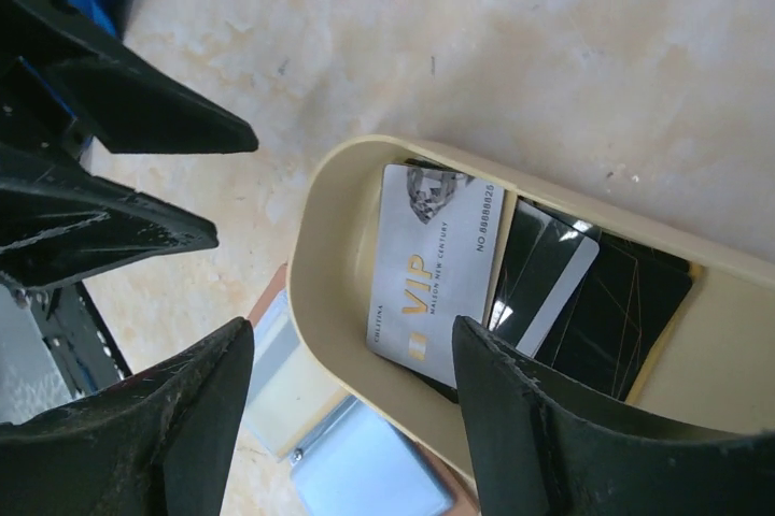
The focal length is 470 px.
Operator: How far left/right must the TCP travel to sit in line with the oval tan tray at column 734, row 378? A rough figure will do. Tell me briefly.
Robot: Around 12 cm to the right.
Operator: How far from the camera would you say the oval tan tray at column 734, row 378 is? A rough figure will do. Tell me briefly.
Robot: 15 cm.
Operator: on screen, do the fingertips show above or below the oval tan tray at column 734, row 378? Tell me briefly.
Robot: In the photo, the fingertips are above the oval tan tray at column 734, row 378.
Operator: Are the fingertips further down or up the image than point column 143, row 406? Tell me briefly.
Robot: In the image, the fingertips appear further up.
